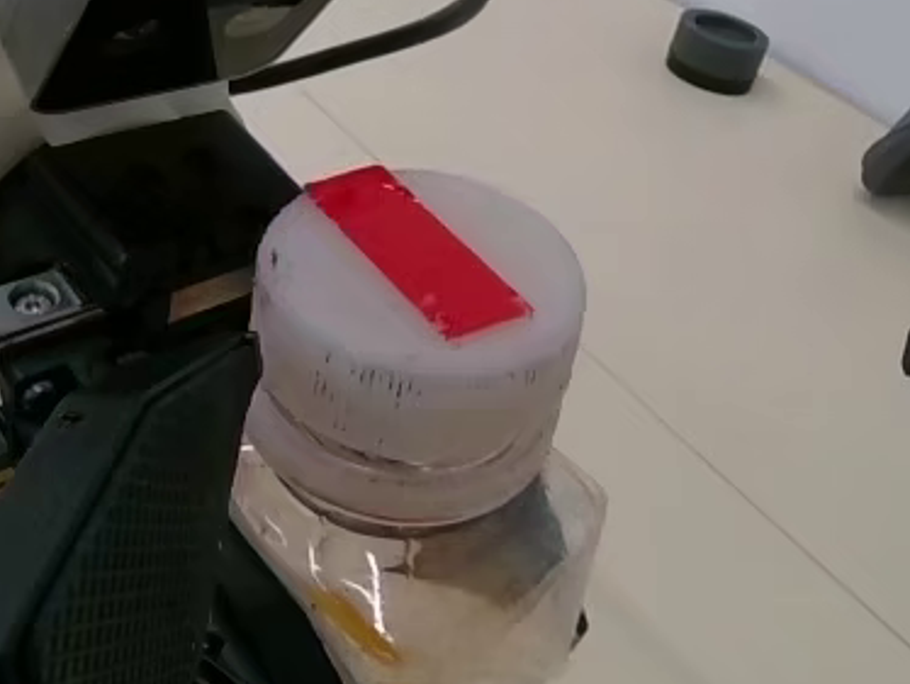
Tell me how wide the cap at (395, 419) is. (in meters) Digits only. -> 0.04
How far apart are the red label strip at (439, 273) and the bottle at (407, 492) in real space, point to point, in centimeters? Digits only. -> 3
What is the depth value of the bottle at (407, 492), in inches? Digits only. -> 4
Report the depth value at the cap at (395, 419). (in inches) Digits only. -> 4
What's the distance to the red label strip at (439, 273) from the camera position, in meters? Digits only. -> 0.12
